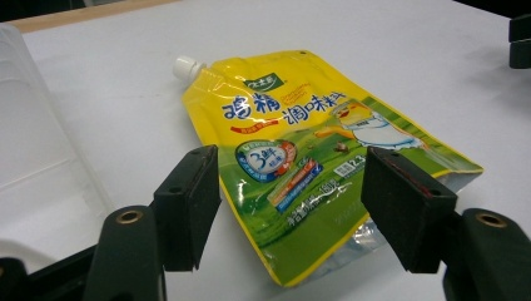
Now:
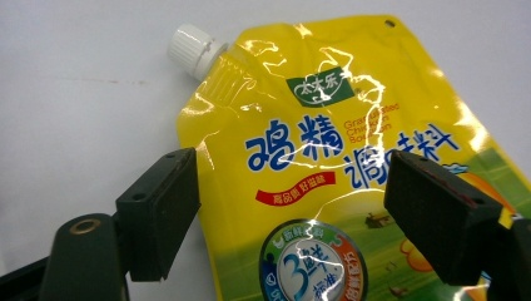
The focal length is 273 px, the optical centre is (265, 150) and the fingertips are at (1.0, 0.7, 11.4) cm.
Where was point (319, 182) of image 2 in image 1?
[268, 123]
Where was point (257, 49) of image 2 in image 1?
[224, 68]
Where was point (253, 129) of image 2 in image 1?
[225, 101]
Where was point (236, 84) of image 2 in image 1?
[213, 81]
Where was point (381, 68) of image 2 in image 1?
[298, 71]
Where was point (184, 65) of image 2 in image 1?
[183, 75]
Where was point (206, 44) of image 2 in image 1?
[193, 63]
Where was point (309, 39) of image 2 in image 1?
[254, 63]
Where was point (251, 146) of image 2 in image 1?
[225, 108]
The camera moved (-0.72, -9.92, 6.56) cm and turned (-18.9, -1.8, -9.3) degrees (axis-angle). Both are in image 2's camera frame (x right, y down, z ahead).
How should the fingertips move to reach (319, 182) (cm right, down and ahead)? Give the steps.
Same point in image 1: (268, 123)
Lens distortion: small
Corrected for the turn = (268, 123) rotated by (18.9, 1.8, 9.3) degrees = (290, 27)
Shift in y = 27 − 182 = -155 px
Pixels from centre = 27 − 150 = -123 px
Depth = (focal length × move down − pixels from centre × move ahead) / shift = (273 × (-9.92) − (-123) × 6.56) / (-155) = (-2708.16 − (-806.88)) / (-155) = -1901.28 / (-155) = 12.3 cm
Right of the camera = (x − centre x) × depth / focal length = (319 − 265) × 12.3 / 273 = 2.4 cm
Down from the camera = (y − centre y) × depth / focal length = (182 − 150) × 12.3 / 273 = 1.4 cm
Offset = (right, down, depth) − fingertips = (2.4, 1.4, 12.3) − (1.0, 0.7, 11.4) = (1.4, 0.7, 0.9) cm
Is that point where the fingertips would close? maybe
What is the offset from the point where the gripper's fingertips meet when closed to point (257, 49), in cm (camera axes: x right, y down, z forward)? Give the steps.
Same point in image 1: (224, 68)
Lens distortion: small
Corrected for the turn = (224, 68) rotated by (18.9, 1.8, 9.3) degrees = (251, -51)
Shift in y = -51 − 49 = -100 px
Pixels from centre = -51 − 150 = -201 px
Depth = (focal length × move down − pixels from centre × move ahead) / shift = (273 × (-9.92) − (-201) × 6.56) / (-100) = (-2708.16 − (-1318.56)) / (-100) = -1389.6 / (-100) = 13.9 cm
Right of the camera = (x − centre x) × depth / focal length = (257 − 265) × 13.9 / 273 = -0.4 cm
Down from the camera = (y − centre y) × depth / focal length = (49 − 150) × 13.9 / 273 = -5.1 cm
Offset = (right, down, depth) − fingertips = (-0.4, -5.1, 13.9) − (1.0, 0.7, 11.4) = (-1.4, -5.8, 2.5) cm
Is that point where the fingertips would close? no
